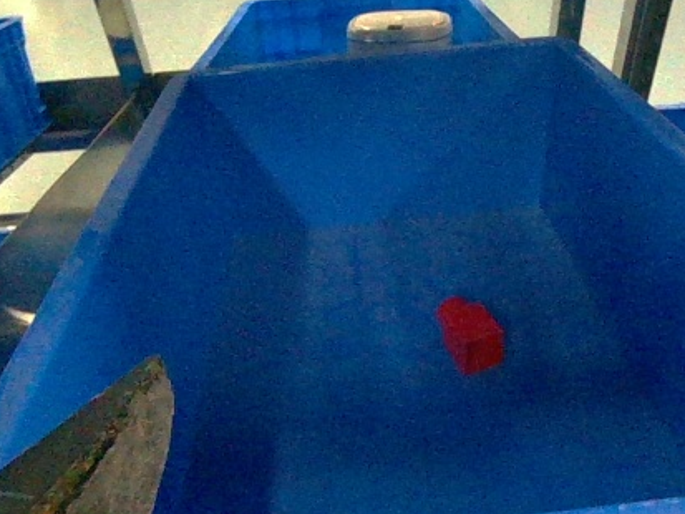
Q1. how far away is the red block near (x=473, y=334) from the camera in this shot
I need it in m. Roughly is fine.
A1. 0.48 m from the camera.

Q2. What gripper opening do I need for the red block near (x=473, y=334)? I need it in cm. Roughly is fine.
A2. It's about 4 cm across.

